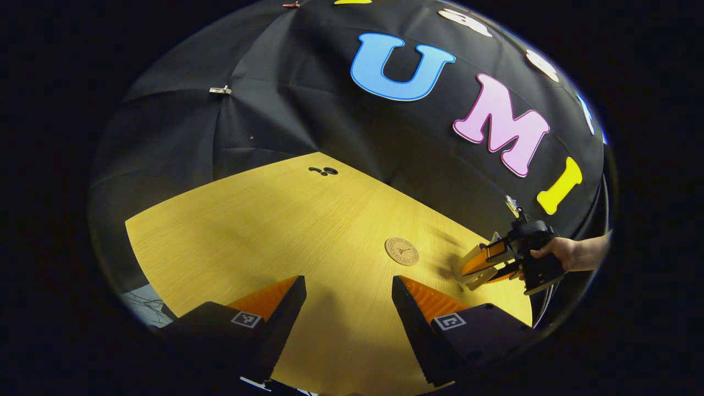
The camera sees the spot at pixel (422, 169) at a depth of 60.2 centimetres.
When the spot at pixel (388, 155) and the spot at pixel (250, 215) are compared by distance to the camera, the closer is the spot at pixel (250, 215).
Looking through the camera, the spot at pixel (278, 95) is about 54.3 centimetres away.
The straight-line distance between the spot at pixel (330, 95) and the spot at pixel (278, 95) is 22.0 centimetres.
